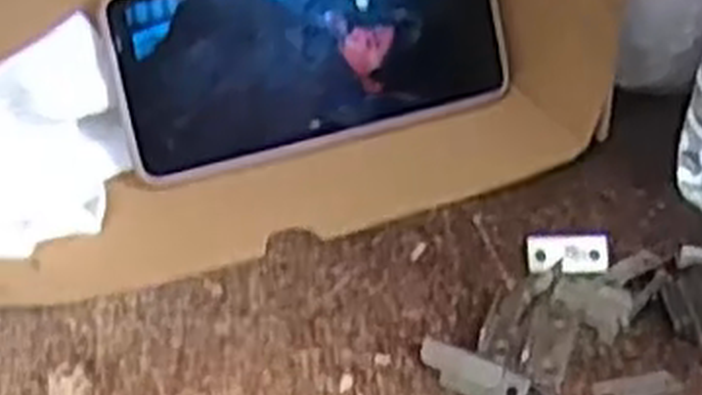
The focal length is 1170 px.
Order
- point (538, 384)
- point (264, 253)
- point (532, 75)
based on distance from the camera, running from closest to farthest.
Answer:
point (538, 384), point (264, 253), point (532, 75)

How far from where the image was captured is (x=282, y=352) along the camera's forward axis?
15.84 inches

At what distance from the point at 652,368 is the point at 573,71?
0.132m

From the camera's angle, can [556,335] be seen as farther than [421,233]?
No

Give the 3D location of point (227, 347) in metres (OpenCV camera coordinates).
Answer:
(-0.043, 0.052, 0.403)

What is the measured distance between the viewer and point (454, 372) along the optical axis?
0.392 meters

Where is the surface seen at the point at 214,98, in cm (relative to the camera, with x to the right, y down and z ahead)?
(-5.5, -3.9, 46.3)

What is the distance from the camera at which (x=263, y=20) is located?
1.528ft

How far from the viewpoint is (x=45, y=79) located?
448 mm

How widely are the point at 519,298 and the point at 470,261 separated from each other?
0.026 m

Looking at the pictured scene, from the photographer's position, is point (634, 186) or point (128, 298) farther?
point (634, 186)

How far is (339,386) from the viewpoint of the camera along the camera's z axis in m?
0.391

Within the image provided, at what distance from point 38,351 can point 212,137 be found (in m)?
0.113

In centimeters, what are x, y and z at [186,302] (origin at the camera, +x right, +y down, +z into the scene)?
(-5.9, 3.8, 41.9)

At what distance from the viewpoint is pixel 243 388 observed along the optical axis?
0.390 meters

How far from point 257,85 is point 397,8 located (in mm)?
68

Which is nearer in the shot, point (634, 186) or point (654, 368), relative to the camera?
point (654, 368)

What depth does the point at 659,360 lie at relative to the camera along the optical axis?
40.3cm

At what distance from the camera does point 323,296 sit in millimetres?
423

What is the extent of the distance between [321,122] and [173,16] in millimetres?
74

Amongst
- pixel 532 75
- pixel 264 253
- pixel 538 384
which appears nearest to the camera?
pixel 538 384

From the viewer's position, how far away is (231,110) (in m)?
0.466

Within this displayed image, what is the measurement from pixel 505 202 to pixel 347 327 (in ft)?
0.307
